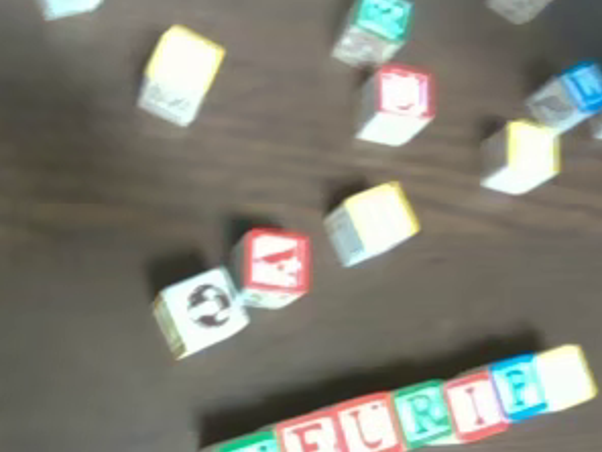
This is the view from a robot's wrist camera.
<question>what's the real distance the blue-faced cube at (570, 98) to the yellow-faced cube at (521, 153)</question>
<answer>0.064 m.</answer>
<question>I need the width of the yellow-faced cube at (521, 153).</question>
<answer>0.042 m.</answer>
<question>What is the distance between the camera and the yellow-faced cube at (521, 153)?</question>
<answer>0.379 m.</answer>
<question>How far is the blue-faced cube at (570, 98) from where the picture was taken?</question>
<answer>0.406 m.</answer>
